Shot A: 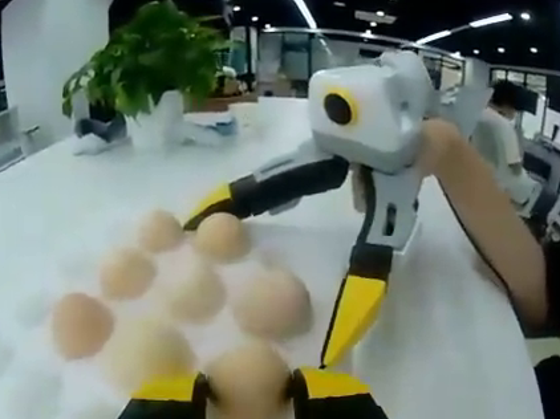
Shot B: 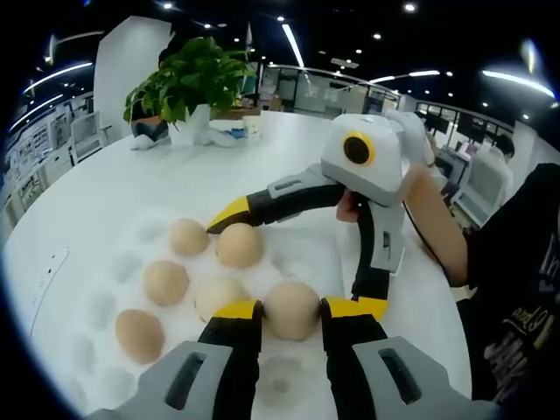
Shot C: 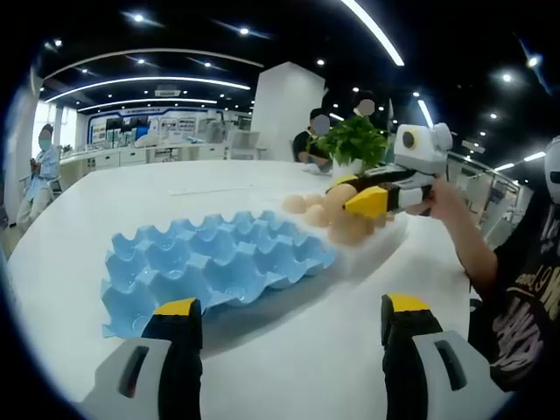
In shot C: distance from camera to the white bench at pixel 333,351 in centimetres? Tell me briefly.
Looks like 11.7 cm.

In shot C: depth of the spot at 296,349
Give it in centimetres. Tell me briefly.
Roughly 11.7 cm from the viewpoint.

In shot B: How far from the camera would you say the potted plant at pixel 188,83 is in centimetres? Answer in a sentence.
Its depth is about 31.5 cm.

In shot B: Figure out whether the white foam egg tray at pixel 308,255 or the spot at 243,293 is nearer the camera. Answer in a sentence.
The spot at 243,293 is nearer.

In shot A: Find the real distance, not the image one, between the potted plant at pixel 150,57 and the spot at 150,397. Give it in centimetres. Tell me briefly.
Looks like 55.0 cm.

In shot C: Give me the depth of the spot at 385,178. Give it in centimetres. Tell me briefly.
Roughly 23.2 cm.

